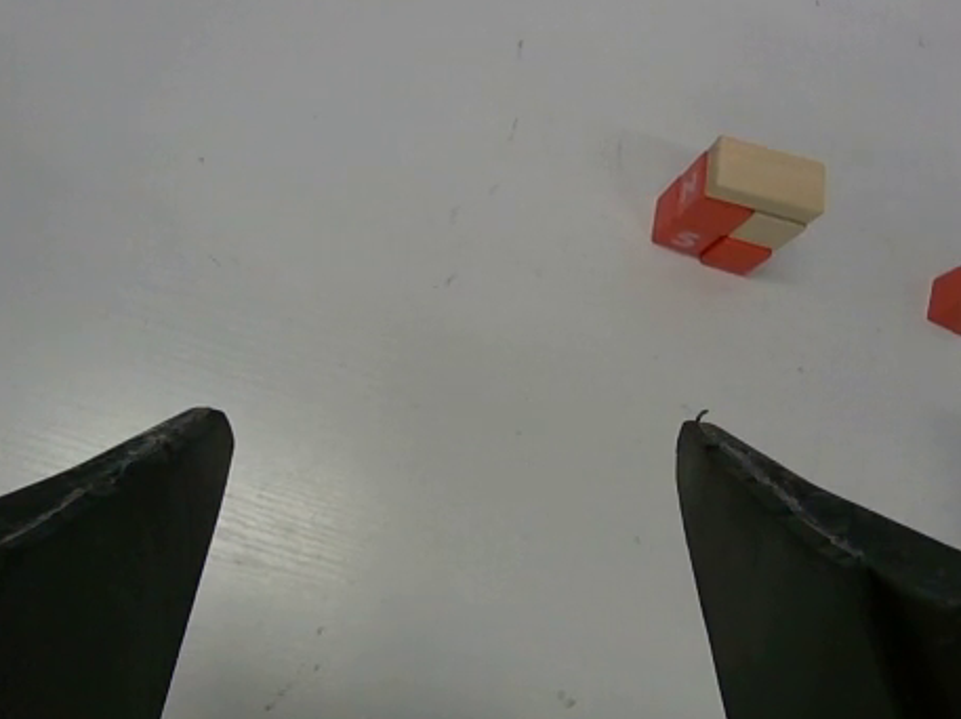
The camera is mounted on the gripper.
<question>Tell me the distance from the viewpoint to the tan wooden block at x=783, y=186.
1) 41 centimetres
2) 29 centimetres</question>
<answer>1</answer>
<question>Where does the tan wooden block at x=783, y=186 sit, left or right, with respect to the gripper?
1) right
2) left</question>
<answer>1</answer>
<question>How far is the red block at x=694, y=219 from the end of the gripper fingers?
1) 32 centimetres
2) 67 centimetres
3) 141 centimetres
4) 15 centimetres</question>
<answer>1</answer>
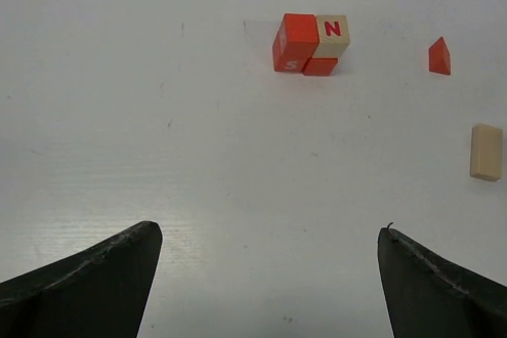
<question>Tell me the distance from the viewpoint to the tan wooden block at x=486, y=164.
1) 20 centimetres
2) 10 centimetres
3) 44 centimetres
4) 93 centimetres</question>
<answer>3</answer>
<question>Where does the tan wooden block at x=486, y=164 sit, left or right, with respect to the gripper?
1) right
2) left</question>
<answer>1</answer>
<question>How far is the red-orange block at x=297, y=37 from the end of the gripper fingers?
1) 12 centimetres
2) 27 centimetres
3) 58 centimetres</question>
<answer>2</answer>
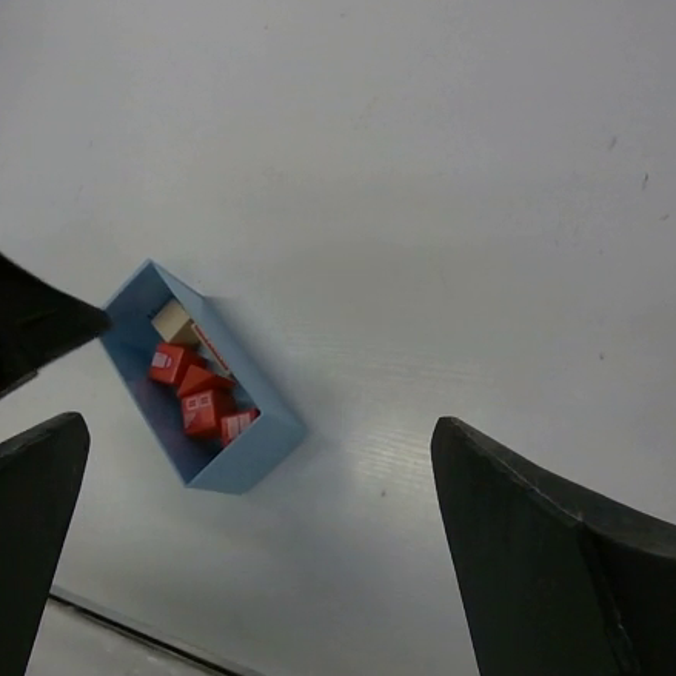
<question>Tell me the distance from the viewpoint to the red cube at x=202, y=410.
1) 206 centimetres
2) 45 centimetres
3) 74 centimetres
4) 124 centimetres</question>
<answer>2</answer>
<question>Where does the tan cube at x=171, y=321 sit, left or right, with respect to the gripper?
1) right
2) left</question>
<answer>2</answer>
